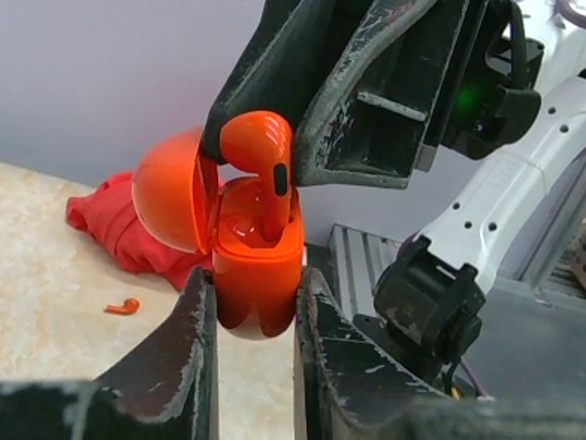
how much deeper in the frame is pixel (361, 69) than the orange charging case located at (254, 259)
Use centimeters. Just the number.
2.2

how much deeper in the frame is pixel (461, 145) than the orange earbud located at (259, 147)
Use centimeters. Just the number.
20.4

how much deeper in the frame is pixel (57, 219) than pixel (190, 148)
Use centimeters. Just the number.
53.3

how much deeper in the frame is pixel (520, 376) than pixel (33, 428)
Use centimeters. Just the number.
63.1

i need the depth for pixel (332, 312)
Use centimeters. Just the number.
11.6

If you measured straight from the orange charging case located at (254, 259) to the orange earbud located at (259, 147) with a ruler, what would you get? Use centimeters. Just the number.
2.4

How far are pixel (520, 376) and pixel (361, 69) from each other? Use centimeters. Just the number.
61.1

